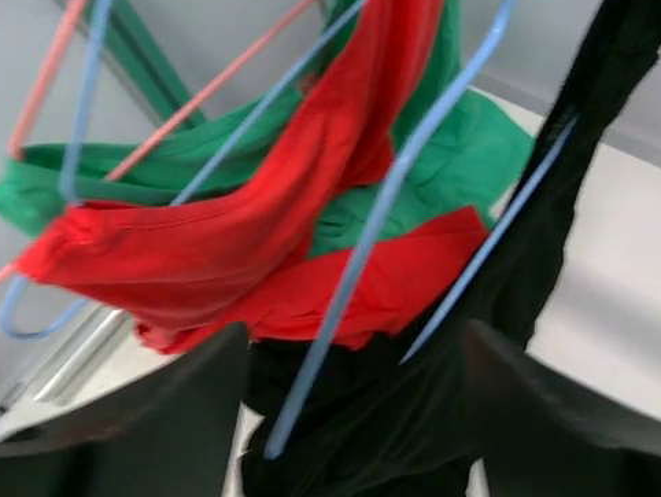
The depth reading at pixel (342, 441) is 17.6 centimeters.
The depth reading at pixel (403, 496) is 41.4 centimeters.
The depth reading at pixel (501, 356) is 11.2 centimeters.
